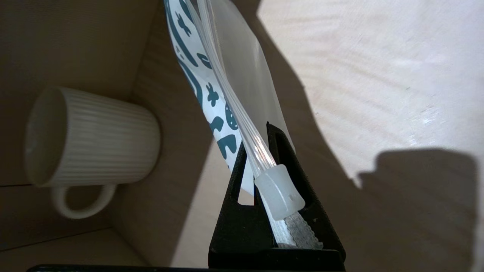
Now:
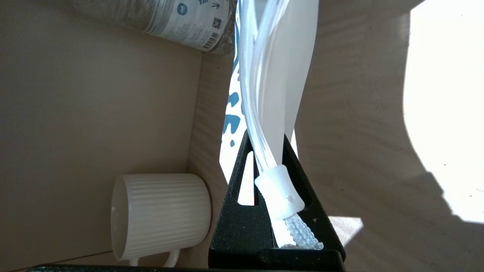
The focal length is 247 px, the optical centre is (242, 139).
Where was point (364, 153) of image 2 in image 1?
[342, 80]
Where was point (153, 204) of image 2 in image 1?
[96, 125]
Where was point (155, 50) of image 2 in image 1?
out of view
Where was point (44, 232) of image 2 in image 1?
out of view
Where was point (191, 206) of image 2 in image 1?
[138, 136]
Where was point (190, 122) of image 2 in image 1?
[138, 52]
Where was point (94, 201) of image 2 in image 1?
out of view
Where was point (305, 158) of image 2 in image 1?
[282, 87]
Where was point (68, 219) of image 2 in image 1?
out of view
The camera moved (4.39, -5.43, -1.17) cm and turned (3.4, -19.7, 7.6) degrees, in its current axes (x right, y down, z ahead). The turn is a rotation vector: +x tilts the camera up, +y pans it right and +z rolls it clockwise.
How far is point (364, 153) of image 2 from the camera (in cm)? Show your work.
Same point in image 1: (342, 80)
Lens distortion: small
With the camera's turn undone = (342, 80) rotated by (-3.4, 19.7, -7.6) degrees = (448, 62)
Parallax in y = 62 - 153 = -91 px
Pixels from centre = 62 - 139 = -77 px
Depth = (focal length · move down - pixels from centre · move ahead) / parallax = (247 · (-5.43) - (-77) · (-1.17)) / (-91) = (-1341.21 - 90.09) / (-91) = -1431.3 / (-91) = 15.7 cm
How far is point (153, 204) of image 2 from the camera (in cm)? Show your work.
Same point in image 1: (96, 125)
Lens distortion: small
With the camera's turn undone = (96, 125) rotated by (-3.4, 19.7, -7.6) degrees = (195, 152)
Parallax in y = 152 - 204 = -52 px
Pixels from centre = 152 - 139 = 13 px
Depth = (focal length · move down - pixels from centre · move ahead) / parallax = (247 · (-5.43) - 13 · (-1.17)) / (-52) = (-1341.21 - (-15.21)) / (-52) = -1326 / (-52) = 25.5 cm
